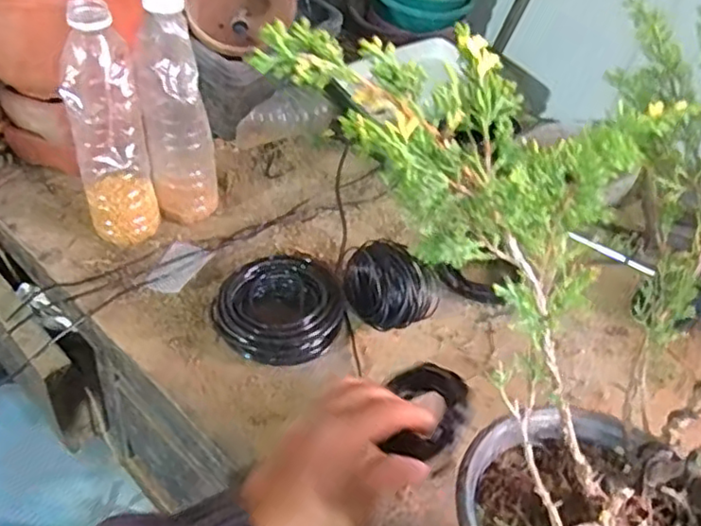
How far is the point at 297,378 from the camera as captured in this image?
0.50 m

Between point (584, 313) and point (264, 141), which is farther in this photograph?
point (264, 141)

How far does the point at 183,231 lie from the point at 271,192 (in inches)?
4.33

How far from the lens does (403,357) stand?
527mm

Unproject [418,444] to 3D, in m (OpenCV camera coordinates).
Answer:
(0.044, 0.117, 0.417)

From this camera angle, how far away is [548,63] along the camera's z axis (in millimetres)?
864

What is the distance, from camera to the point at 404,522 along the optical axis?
42.0cm

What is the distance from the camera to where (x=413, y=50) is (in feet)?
2.58

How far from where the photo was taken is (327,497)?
14.08 inches

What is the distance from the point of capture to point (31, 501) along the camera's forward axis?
71.1 cm

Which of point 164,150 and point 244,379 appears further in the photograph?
point 164,150

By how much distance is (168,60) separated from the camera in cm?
53.8

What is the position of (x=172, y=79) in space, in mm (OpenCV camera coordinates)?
(-148, -152, 539)

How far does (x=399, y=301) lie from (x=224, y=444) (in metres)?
0.17

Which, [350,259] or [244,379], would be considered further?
[350,259]

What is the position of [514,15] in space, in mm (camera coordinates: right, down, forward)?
(212, -320, 830)

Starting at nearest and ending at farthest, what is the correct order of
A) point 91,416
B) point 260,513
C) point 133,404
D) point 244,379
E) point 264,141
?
point 260,513 → point 244,379 → point 133,404 → point 91,416 → point 264,141

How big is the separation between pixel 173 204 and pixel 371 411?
33.3 centimetres

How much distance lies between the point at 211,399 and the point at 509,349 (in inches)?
9.72

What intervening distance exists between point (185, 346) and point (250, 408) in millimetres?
78

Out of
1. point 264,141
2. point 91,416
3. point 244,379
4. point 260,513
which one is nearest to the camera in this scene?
point 260,513

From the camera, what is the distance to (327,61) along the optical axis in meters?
0.15
